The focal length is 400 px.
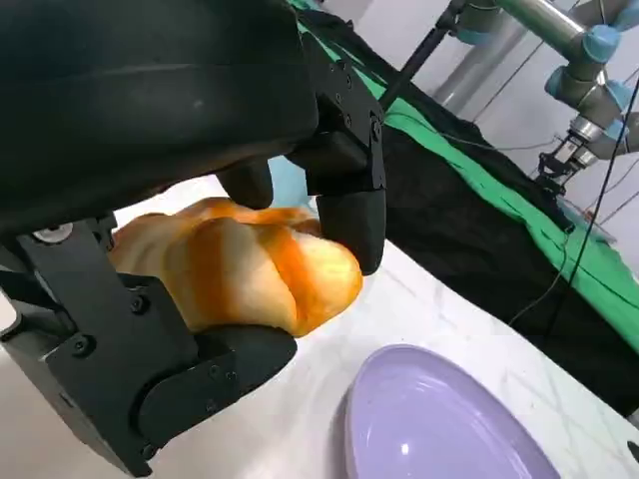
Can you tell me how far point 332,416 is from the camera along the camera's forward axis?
0.244m

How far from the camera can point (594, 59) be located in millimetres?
905

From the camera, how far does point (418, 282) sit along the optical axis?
479 mm

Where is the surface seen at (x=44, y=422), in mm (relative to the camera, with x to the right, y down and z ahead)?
(-112, 73, 155)

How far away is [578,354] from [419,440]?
60.7cm

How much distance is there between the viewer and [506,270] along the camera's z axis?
706 millimetres

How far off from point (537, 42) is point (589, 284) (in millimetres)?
1627

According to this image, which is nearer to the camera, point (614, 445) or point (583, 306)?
point (614, 445)

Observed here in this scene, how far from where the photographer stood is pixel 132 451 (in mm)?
75

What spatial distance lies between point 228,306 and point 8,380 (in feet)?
0.408

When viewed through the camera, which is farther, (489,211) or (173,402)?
(489,211)

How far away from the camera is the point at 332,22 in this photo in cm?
128.9

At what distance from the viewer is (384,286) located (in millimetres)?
418

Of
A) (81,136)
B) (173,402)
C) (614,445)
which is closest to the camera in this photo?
(81,136)

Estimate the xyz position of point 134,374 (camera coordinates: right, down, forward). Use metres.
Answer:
(-0.037, 0.026, 0.075)

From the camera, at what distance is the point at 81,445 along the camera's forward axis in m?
0.156

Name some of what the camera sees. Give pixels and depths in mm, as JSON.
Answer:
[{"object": "white table", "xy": [301, 420], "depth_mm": 228}]

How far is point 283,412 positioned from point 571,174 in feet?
3.929
